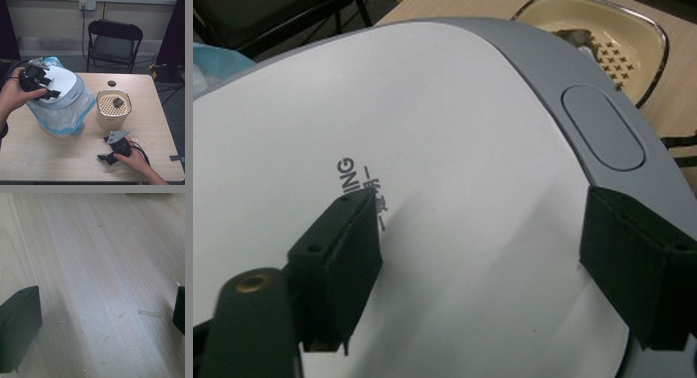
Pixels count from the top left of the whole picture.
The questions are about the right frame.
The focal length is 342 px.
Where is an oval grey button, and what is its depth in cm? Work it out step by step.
Location: (603, 125)
Opposite edges: (572, 88), (632, 168)
Apparent size = sqrt((632 - 572)^2 + (168 - 88)^2) = 100 px
Physical size ≈ 3.9 cm
Depth = focal length * physical size / apparent size = 342 * 3.9 / 100 = 13.3 cm
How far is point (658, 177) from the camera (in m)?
0.121
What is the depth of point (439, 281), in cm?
8.8
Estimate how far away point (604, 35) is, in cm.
34.1
